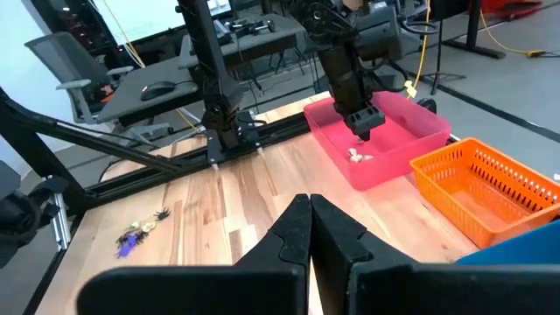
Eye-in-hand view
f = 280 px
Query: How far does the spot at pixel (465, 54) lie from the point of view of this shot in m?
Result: 2.828 metres
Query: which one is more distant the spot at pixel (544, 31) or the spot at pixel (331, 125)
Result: The spot at pixel (544, 31)
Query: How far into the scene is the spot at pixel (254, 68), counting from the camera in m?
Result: 3.530 metres
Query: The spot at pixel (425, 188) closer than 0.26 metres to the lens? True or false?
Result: False
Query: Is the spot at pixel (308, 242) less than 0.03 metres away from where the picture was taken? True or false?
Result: False
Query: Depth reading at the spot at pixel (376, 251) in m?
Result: 0.064 metres
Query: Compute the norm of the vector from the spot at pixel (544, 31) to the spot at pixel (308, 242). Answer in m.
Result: 3.955 metres
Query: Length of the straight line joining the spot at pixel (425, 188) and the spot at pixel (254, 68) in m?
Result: 3.372 metres
